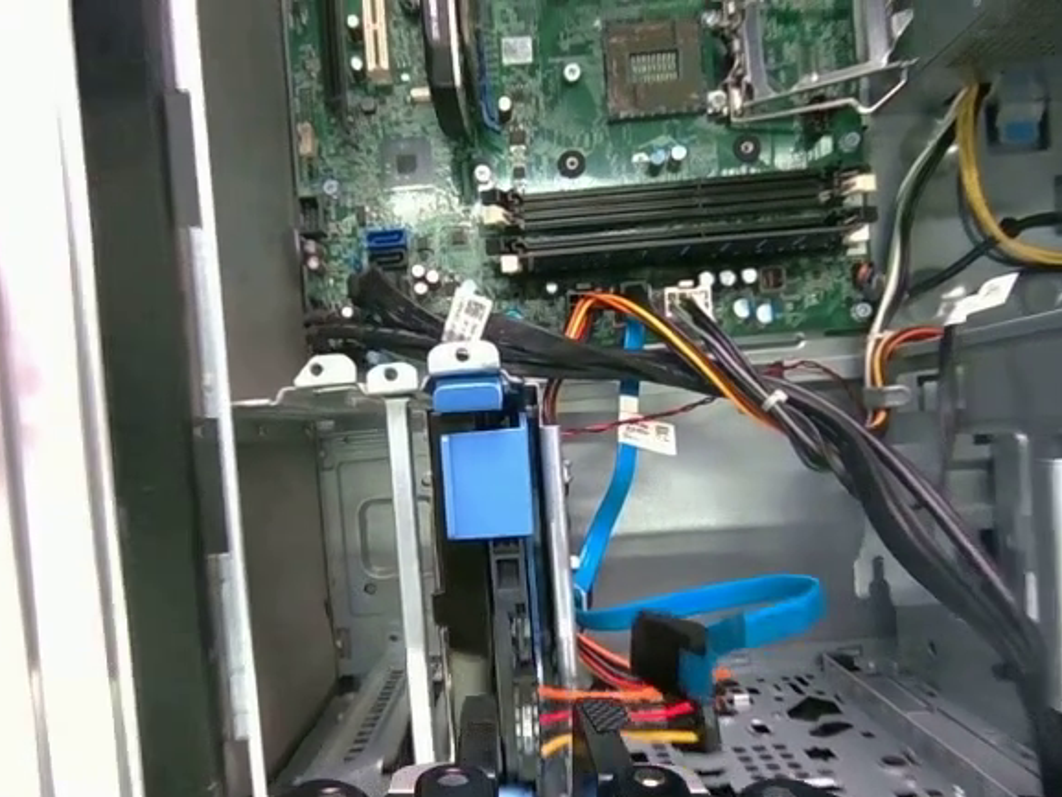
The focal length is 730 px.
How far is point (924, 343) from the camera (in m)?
0.27
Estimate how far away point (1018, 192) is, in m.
0.32
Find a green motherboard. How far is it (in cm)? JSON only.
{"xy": [595, 100], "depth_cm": 31.3}
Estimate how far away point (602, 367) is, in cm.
25.8
